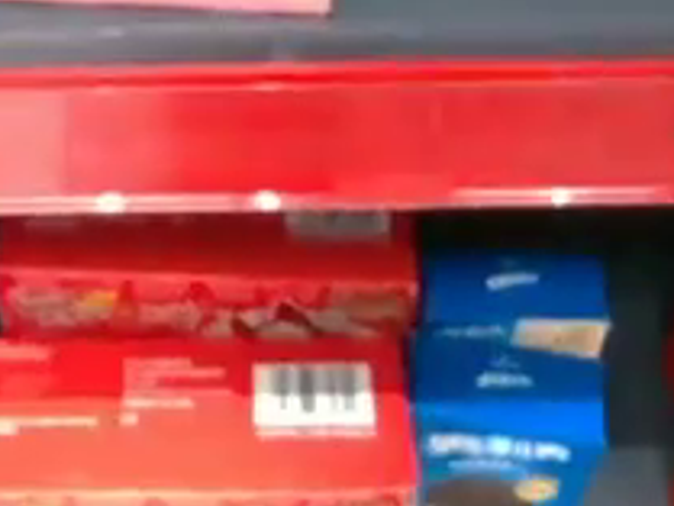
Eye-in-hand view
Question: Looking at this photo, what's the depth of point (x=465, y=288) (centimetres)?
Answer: 54.6 cm.

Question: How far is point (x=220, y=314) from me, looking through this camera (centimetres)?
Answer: 51.5 cm, roughly.

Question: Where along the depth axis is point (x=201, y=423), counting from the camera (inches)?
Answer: 19.3 in or so.

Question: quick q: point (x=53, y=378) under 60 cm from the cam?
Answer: Yes

